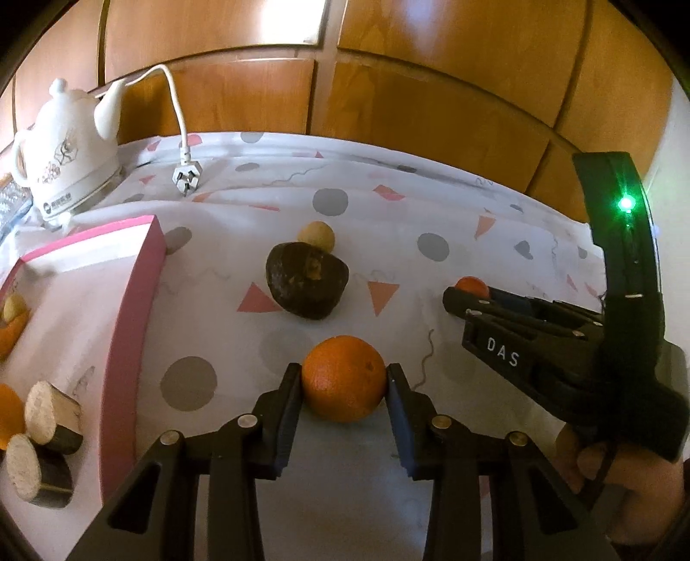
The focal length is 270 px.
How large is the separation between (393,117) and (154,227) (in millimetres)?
327

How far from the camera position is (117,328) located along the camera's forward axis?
8.9 centimetres

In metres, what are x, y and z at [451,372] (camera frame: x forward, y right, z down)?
(0.148, 0.067, 0.044)

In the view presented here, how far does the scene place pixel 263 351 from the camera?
132mm

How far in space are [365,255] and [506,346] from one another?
0.13m

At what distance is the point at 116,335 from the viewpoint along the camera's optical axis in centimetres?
8.7

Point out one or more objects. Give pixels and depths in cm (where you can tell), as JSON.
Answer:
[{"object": "white electric kettle", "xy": [65, 160]}, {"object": "orange", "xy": [344, 378], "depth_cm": 9.7}, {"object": "small tan round fruit", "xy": [317, 235], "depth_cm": 17.9}, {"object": "dark brown avocado", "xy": [307, 285], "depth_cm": 14.1}, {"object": "pink-rimmed box", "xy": [130, 328], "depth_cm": 10.2}]

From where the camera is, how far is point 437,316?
176mm

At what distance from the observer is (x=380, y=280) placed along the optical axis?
0.19 m

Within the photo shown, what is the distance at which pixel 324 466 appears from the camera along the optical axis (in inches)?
3.94

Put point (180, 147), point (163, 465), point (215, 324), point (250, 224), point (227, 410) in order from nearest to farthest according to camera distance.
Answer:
point (163, 465) → point (227, 410) → point (215, 324) → point (250, 224) → point (180, 147)

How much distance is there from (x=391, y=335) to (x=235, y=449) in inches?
4.54

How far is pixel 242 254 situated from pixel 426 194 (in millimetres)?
228

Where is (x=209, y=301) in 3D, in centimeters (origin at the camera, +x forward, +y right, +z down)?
(14.5, -7.9, 0.1)

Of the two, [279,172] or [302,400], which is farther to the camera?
[279,172]

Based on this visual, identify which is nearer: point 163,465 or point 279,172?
point 163,465

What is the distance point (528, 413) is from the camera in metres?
0.13

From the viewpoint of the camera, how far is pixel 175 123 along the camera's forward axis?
27.3 cm
